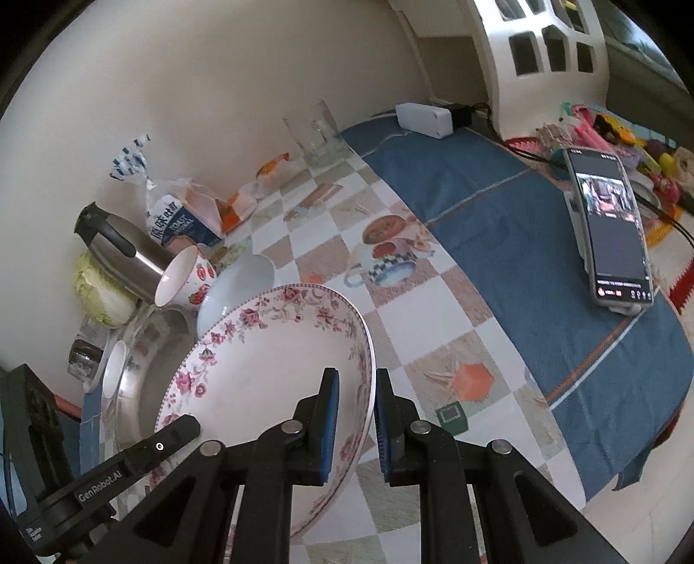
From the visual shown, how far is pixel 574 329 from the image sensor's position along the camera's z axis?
0.159 meters

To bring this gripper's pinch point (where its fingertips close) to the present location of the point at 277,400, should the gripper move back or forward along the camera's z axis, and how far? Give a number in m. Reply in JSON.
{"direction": "forward", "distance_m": 0.035}

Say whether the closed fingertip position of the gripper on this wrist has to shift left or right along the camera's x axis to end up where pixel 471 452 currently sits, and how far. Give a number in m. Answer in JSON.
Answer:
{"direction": "right", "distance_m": 0.037}

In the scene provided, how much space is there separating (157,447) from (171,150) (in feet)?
1.874

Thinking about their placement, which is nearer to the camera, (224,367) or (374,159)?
(224,367)

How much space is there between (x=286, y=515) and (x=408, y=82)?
0.685m

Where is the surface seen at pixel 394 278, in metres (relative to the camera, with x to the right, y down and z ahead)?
(0.042, -0.026, 0.254)

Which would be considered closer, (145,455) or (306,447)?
(306,447)

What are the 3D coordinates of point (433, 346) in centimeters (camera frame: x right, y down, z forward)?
(6.6, 3.3, 20.6)

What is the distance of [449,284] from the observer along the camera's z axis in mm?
226

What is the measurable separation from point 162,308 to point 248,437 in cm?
27.3

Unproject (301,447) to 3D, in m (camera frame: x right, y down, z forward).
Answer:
(-0.016, 0.044, 0.073)

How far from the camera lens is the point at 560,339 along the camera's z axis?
0.528 feet

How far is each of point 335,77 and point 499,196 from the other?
430mm

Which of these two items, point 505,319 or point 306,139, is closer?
point 505,319

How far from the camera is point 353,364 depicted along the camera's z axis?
0.147 m

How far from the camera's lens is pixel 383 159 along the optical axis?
37.1 centimetres

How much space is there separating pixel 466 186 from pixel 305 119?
29.4 cm

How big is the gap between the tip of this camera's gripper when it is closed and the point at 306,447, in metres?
0.058

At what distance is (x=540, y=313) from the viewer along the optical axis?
178 millimetres

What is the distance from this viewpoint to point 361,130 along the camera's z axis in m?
0.453

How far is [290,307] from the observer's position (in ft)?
0.623

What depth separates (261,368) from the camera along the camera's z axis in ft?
0.606

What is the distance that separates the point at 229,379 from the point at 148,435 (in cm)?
22.4

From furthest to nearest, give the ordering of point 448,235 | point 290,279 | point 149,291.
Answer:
point 149,291
point 290,279
point 448,235

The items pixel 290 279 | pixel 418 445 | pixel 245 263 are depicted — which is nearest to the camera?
pixel 418 445

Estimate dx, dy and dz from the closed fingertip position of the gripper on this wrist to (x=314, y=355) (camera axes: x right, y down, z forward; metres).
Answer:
(-0.025, -0.004, 0.040)
